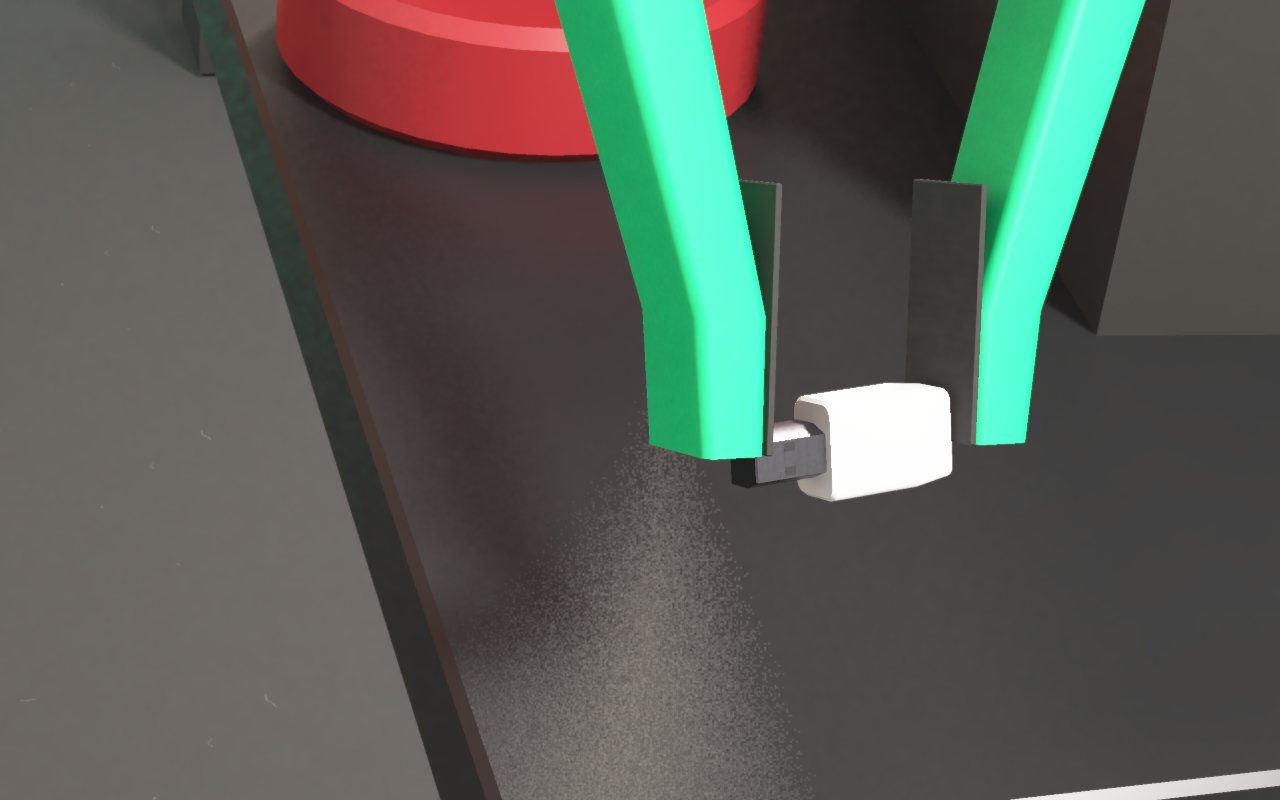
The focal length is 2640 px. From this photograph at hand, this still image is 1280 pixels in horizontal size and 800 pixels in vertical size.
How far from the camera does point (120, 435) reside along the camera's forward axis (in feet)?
5.689

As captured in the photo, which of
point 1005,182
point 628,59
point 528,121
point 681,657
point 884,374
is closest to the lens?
point 628,59

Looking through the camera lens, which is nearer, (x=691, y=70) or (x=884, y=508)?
(x=691, y=70)

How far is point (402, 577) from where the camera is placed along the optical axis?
0.500 metres

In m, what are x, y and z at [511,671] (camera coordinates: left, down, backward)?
(0.023, 0.048, -0.467)

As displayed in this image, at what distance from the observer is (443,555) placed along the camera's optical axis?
0.494 m

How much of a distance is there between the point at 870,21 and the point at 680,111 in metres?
0.377

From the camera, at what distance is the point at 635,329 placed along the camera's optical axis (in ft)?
1.872

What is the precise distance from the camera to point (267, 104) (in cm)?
64.4

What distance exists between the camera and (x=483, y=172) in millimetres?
625

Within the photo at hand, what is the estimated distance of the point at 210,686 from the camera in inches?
60.09

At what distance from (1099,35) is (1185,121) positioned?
18.1 cm

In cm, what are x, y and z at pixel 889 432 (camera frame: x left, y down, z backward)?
(-3.6, 0.5, -38.4)

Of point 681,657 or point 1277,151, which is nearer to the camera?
point 681,657

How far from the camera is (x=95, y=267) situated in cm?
191.3

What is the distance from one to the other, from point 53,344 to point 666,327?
1.507 meters
